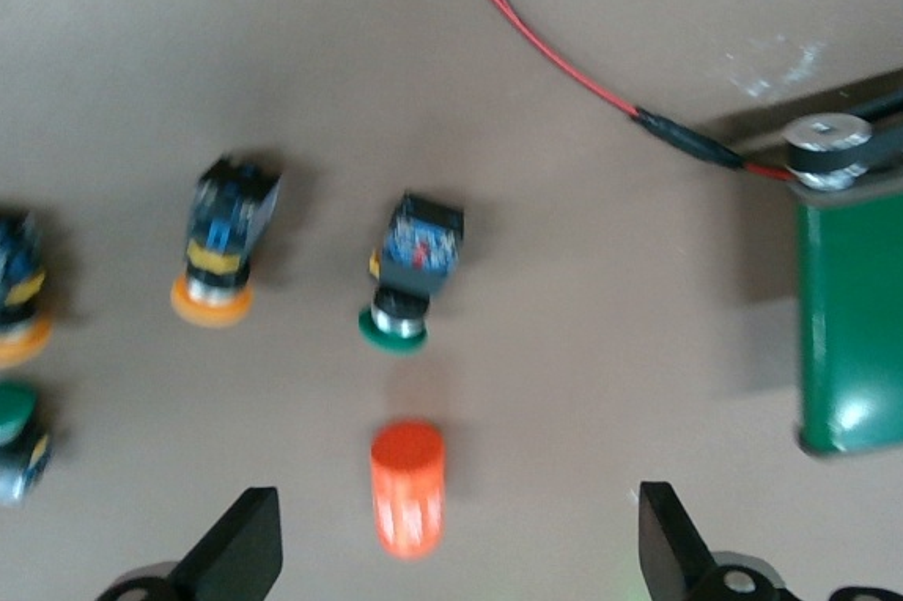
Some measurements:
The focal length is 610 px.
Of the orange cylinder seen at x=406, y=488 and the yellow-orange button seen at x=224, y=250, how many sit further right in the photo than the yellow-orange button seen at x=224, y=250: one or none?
one
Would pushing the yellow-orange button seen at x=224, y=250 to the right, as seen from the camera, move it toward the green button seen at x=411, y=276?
yes
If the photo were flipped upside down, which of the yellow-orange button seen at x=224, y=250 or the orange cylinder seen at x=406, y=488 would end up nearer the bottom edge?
the yellow-orange button
